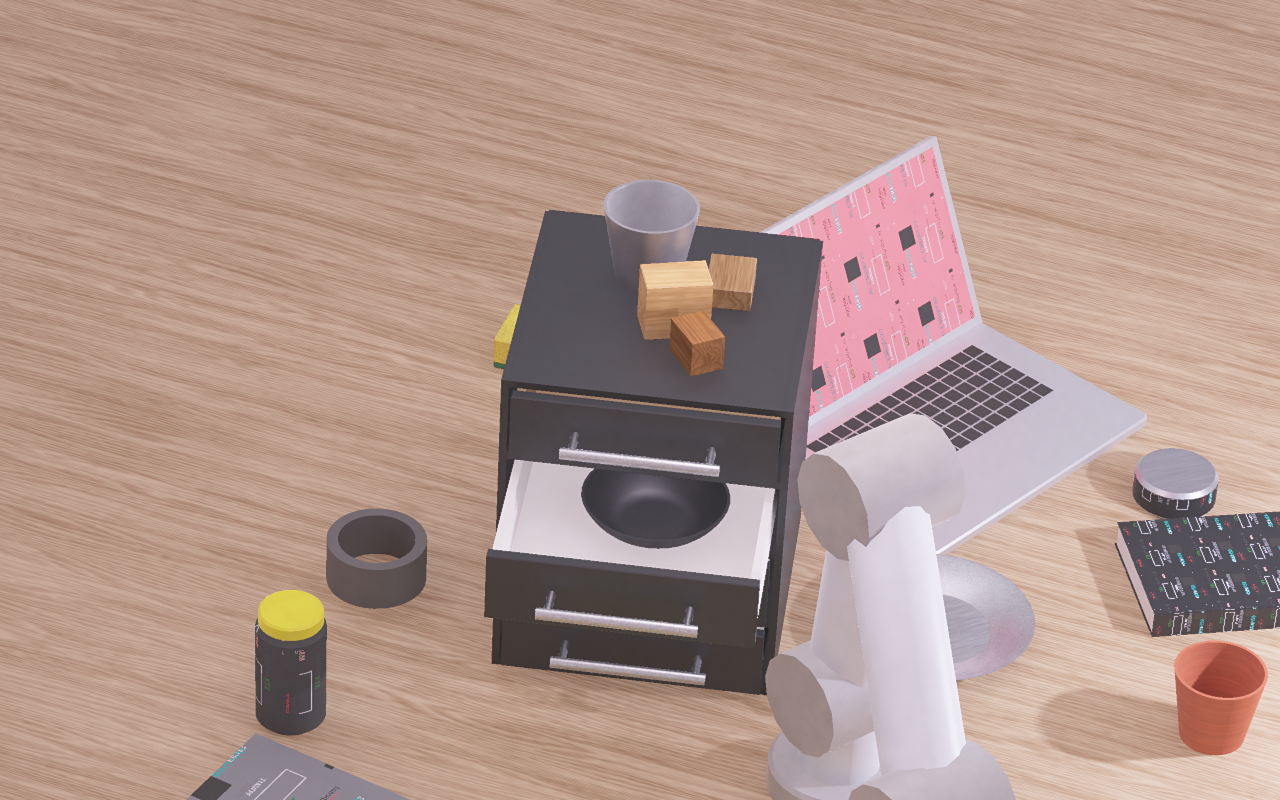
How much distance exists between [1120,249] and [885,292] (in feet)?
1.22

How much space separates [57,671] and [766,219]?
1.07m

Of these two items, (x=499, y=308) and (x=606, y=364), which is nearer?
(x=606, y=364)

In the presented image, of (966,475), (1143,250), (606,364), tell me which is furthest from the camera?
(1143,250)

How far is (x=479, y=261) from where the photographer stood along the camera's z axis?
5108 mm

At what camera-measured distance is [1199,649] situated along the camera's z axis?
4505 mm

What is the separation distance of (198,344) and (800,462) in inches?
28.41

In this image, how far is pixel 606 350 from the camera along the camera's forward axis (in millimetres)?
4404

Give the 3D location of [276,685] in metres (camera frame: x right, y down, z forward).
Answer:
(-0.339, 0.266, 4.415)

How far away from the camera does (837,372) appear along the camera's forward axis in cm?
489.3

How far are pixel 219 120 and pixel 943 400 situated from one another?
934 millimetres

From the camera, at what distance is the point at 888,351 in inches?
194.60

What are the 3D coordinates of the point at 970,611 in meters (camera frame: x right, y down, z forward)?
(0.324, 0.207, 4.648)

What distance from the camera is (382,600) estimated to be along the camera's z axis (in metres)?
4.61

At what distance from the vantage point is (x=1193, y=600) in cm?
464.0

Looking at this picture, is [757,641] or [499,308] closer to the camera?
[757,641]

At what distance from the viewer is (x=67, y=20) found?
215.30 inches
